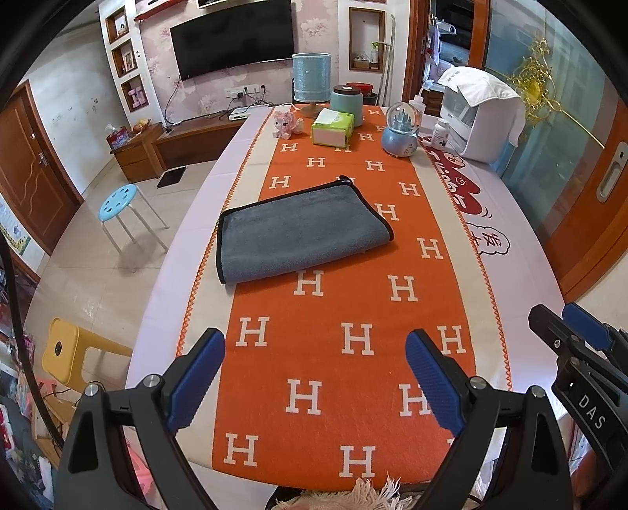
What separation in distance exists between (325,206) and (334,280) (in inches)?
6.31

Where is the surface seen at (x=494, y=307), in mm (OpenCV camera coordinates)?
(321, 74, 334)

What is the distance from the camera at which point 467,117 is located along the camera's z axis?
516 mm

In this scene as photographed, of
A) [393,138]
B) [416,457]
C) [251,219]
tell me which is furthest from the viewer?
[393,138]

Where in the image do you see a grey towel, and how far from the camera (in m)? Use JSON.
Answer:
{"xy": [300, 232], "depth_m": 0.425}

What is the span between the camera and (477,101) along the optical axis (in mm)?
420

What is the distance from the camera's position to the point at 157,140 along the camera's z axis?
176.3 cm

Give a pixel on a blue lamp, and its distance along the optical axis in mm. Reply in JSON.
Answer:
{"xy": [311, 81], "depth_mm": 642}

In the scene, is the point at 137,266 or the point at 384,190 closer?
the point at 384,190

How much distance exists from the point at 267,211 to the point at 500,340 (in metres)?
0.49

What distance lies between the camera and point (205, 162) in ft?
6.66

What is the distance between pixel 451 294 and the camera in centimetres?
35.6

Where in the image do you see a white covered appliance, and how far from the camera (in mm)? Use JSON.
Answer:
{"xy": [481, 114], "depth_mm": 453}

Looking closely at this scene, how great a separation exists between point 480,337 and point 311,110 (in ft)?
2.88

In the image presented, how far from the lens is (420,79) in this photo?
115.1cm

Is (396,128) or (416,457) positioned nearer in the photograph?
(416,457)

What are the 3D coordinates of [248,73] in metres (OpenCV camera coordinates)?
(-0.584, -1.749, 1.615)

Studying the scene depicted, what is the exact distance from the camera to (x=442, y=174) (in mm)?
554

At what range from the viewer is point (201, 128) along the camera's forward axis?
5.733ft

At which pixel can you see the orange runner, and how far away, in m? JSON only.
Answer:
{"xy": [353, 314], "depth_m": 0.346}

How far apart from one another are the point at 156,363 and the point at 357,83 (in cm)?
214.1

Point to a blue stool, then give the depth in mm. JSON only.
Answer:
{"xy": [118, 198], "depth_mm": 1066}
